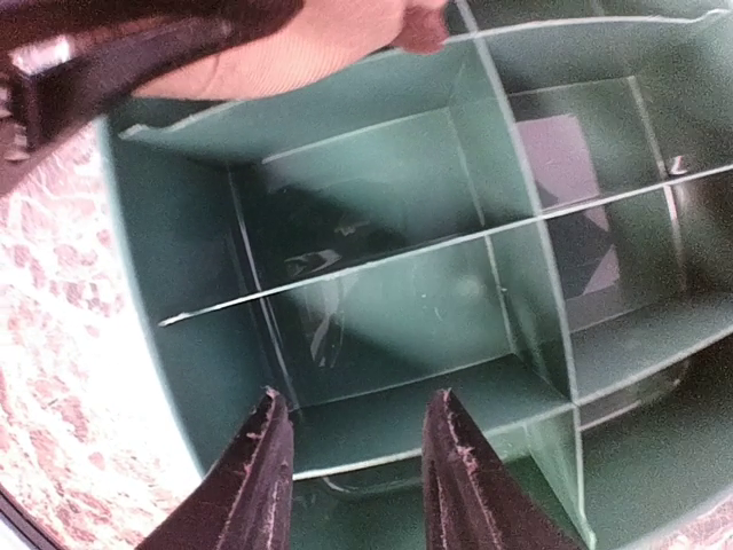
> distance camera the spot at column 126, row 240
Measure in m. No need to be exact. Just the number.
0.10
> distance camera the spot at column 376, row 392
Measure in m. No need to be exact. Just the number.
0.18
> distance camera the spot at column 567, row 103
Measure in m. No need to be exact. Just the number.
0.17
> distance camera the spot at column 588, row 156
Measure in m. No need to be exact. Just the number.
0.17
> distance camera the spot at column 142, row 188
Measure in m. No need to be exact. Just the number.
0.12
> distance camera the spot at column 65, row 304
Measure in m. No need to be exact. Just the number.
0.20
